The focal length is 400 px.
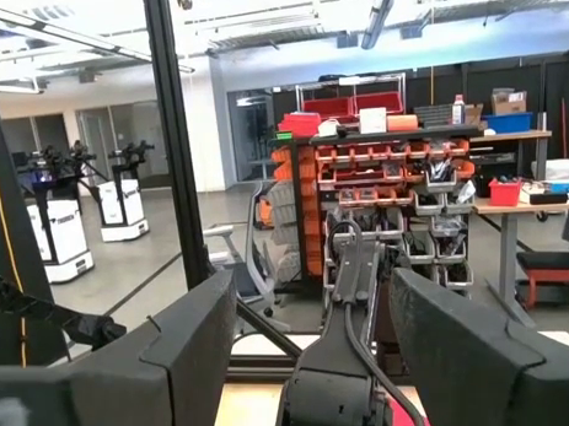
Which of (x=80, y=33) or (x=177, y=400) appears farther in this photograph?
(x=80, y=33)

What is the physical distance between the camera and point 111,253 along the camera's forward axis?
14.961ft

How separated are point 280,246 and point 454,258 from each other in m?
1.20

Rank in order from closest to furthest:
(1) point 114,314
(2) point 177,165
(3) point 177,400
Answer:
(3) point 177,400 < (2) point 177,165 < (1) point 114,314

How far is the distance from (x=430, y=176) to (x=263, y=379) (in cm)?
170.4

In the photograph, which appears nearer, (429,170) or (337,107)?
(429,170)

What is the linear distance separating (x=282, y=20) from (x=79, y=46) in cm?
244.9

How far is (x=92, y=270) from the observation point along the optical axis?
4.03m

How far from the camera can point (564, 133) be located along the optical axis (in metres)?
3.96

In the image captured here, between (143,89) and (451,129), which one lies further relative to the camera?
(143,89)

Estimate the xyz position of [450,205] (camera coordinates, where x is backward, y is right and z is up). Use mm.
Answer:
(-2166, 895, 39)

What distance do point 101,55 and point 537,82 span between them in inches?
195.86

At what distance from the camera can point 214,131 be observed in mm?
5332

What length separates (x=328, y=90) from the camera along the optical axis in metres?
4.39

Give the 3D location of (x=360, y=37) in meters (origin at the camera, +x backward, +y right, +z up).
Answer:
(-5.057, 0.960, 2.223)

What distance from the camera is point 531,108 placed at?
166.36 inches

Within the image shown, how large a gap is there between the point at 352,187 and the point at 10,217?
1976mm

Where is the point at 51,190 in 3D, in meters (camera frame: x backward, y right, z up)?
(-3.738, -2.252, 0.213)

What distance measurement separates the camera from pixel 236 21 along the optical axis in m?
4.87

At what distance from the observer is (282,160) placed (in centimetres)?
282.8

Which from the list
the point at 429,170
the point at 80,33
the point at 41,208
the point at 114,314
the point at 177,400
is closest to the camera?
the point at 177,400

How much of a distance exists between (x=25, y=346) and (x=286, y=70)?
4.29m

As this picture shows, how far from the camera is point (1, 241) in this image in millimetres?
2148
